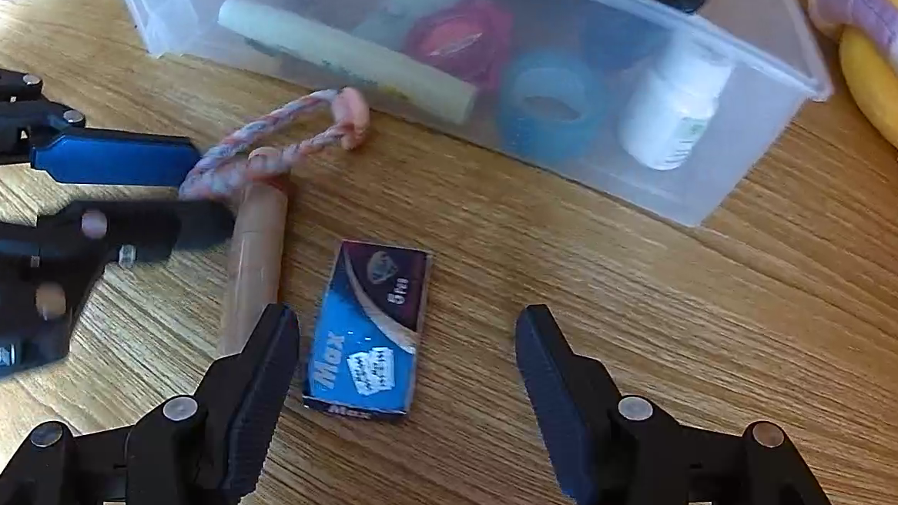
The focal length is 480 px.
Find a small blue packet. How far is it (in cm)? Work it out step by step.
Location: (363, 353)
Opposite edges: (317, 323), (418, 337)
Size in the image = √((418 − 317)² + (337 − 323)²) = 102 px
Physical size ≈ 2.7 cm
Distance = focal length × physical size ÷ size in the image = 480 × 2.7 ÷ 102 = 12.7 cm
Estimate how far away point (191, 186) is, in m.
0.143
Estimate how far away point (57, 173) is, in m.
0.118
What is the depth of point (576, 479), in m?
0.066
